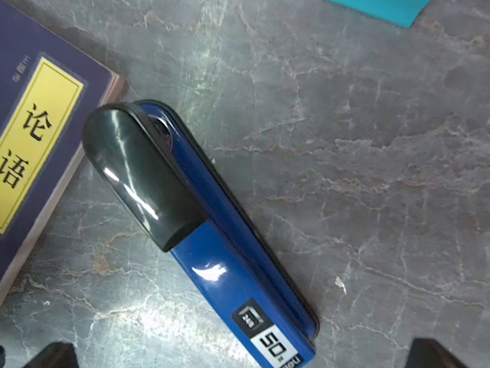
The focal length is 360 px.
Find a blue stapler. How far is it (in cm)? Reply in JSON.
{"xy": [202, 233], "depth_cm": 15.7}
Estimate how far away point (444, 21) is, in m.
0.200
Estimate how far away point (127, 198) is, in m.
0.152
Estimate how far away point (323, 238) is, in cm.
20.2
